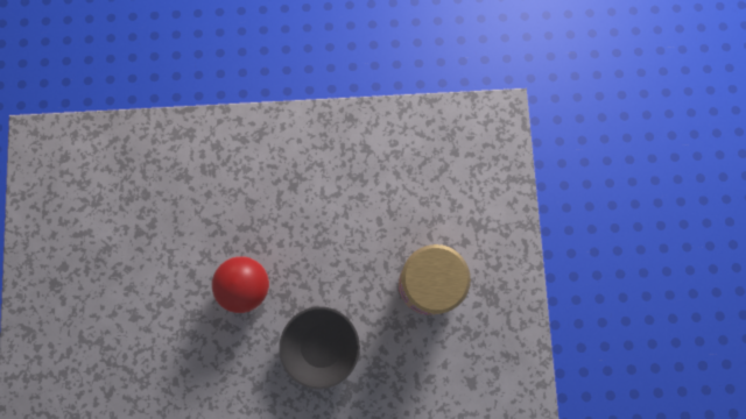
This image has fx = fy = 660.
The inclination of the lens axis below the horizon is 80°.
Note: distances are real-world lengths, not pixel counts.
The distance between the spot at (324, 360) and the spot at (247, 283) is 13.6 centimetres.
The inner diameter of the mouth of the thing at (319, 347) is 8.9 centimetres.
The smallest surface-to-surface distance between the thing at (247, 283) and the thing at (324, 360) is 3.8 centimetres.
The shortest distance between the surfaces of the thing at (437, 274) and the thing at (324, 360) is 6.6 centimetres.
